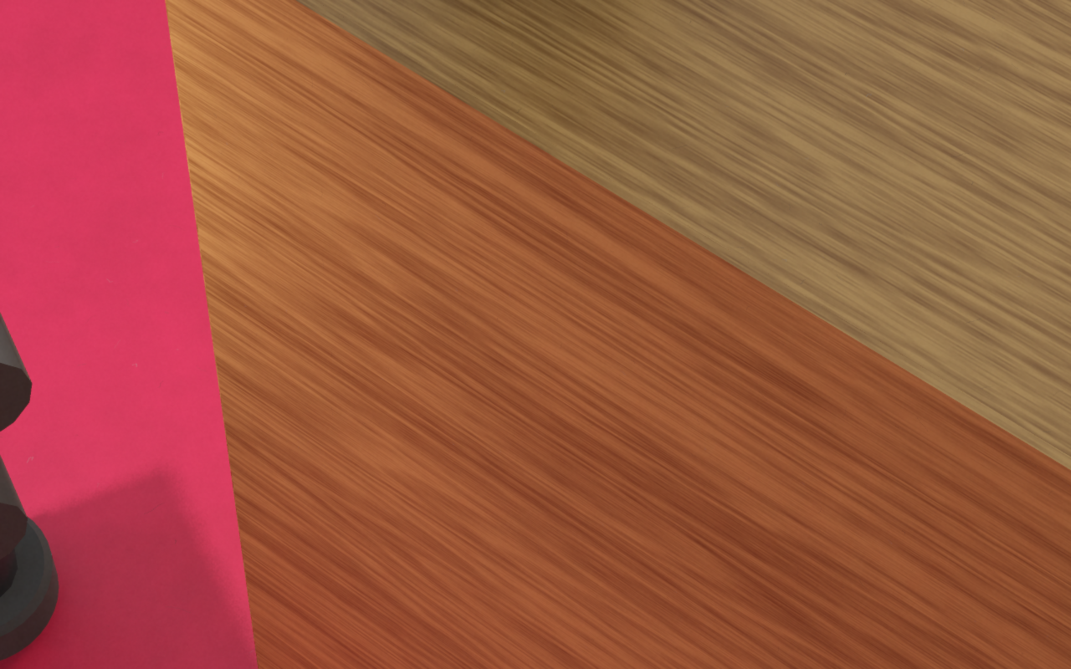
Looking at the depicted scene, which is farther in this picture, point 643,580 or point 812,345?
point 643,580

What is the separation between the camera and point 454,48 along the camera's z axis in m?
0.745

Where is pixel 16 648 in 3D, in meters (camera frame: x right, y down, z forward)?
(-0.293, 0.177, 1.281)

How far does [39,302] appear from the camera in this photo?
142.2 centimetres

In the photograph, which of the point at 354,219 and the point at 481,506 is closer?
the point at 354,219

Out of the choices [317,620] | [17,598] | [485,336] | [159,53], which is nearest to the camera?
[485,336]

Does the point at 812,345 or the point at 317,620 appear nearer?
the point at 812,345

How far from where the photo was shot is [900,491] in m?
0.731

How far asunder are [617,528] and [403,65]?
224 millimetres

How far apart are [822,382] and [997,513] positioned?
0.222ft

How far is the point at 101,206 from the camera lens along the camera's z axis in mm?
1465

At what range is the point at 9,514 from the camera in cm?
118.2

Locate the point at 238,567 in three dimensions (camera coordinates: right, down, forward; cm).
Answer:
(-17.3, 13.6, 132.6)

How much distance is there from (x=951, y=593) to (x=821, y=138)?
0.158 m

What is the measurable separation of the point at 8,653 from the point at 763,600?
0.588 m

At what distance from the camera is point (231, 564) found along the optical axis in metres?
1.326

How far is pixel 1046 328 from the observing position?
0.693 metres

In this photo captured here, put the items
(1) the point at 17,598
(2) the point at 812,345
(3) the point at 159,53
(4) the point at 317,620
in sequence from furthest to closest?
(3) the point at 159,53
(1) the point at 17,598
(4) the point at 317,620
(2) the point at 812,345

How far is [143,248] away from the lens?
1.448 meters

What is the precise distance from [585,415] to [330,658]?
403mm

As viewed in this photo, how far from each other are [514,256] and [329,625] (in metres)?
0.421

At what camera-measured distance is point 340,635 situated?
1.152m

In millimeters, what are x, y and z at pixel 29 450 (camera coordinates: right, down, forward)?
(-304, 70, 1363)
